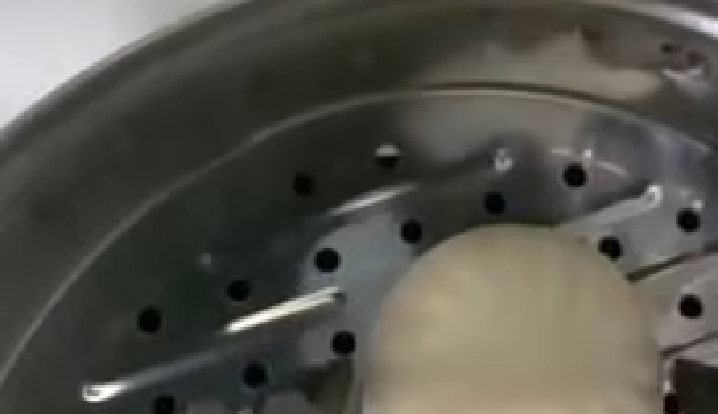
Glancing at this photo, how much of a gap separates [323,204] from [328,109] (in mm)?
29

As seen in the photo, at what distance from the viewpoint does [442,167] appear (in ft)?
0.856

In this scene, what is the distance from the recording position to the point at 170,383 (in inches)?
10.29

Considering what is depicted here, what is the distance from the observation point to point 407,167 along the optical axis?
26.1cm

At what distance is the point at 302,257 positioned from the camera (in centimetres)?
26.0

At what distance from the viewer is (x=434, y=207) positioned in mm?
259

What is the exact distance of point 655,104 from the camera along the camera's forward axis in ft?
0.822

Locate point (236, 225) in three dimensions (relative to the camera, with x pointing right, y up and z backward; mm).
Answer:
(-35, -5, -263)

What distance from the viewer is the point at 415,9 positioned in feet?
0.768

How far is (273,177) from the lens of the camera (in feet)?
0.861

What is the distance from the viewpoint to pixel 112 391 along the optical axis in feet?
0.862

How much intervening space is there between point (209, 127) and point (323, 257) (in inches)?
1.97

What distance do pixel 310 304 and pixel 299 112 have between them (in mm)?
57

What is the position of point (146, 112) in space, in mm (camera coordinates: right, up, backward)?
(-58, 27, -250)

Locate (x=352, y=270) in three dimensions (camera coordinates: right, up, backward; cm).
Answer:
(-0.1, -1.8, -25.8)
